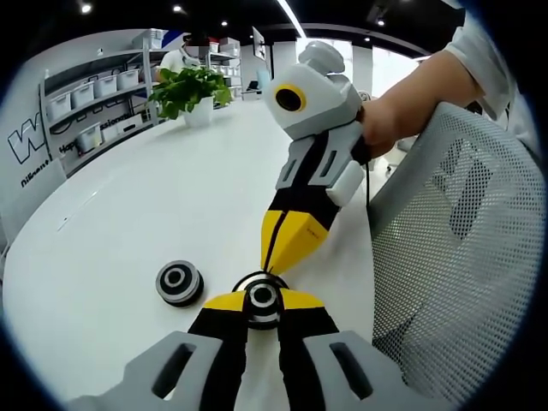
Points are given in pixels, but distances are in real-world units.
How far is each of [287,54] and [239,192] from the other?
5852mm

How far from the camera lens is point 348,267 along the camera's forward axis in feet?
0.52

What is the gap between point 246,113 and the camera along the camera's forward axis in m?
0.86

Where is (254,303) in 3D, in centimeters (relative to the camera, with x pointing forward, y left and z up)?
(11.8, 1.1, -6.9)

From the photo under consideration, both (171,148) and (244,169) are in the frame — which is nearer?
(244,169)

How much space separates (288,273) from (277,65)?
19.519 ft

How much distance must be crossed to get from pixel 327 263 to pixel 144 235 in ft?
0.73

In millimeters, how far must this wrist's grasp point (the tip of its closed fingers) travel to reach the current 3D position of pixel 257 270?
48

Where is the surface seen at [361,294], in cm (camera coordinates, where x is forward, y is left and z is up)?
(13.3, -8.1, -7.6)

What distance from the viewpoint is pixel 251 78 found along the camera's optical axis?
14.515 feet

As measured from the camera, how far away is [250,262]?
0.549 feet

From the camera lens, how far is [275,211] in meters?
0.14

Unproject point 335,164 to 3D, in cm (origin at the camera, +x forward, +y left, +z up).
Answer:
(11.9, -4.5, 3.0)

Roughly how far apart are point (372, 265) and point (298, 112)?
161 millimetres

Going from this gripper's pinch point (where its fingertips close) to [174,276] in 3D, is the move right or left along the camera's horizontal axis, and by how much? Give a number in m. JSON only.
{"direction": "left", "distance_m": 0.086}

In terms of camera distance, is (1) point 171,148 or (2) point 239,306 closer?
(2) point 239,306

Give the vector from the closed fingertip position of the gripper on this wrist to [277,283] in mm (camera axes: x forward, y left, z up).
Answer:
(18, -2, -1)

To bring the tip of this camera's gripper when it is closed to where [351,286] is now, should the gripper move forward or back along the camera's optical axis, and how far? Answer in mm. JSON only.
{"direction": "forward", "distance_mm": 25}

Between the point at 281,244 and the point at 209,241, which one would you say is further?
the point at 209,241

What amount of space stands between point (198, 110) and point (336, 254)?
757 millimetres

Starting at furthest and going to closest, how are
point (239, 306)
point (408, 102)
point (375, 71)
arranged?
point (375, 71)
point (408, 102)
point (239, 306)

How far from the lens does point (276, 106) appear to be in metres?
0.14

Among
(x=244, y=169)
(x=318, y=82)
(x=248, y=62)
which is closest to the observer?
(x=318, y=82)

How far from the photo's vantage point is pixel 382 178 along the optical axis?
179.6cm

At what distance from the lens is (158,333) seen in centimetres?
10.3

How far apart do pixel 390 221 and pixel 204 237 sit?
23.3 centimetres

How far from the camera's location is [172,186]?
28.9 cm
